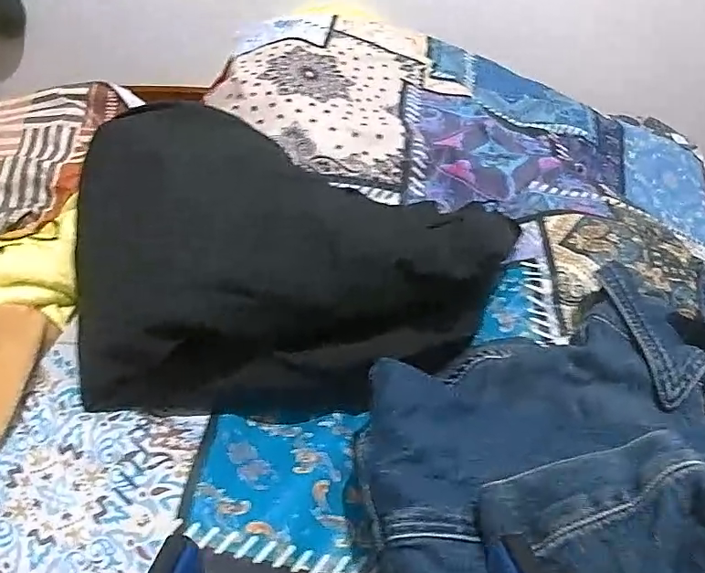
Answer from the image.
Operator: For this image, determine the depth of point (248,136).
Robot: 41.1 cm
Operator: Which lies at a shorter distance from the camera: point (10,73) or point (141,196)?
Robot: Point (141,196)
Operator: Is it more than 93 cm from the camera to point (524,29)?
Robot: Yes
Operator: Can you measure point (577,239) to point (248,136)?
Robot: 26.2 cm
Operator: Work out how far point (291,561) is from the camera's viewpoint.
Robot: 24.8 cm
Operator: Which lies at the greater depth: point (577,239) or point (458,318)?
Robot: Point (577,239)
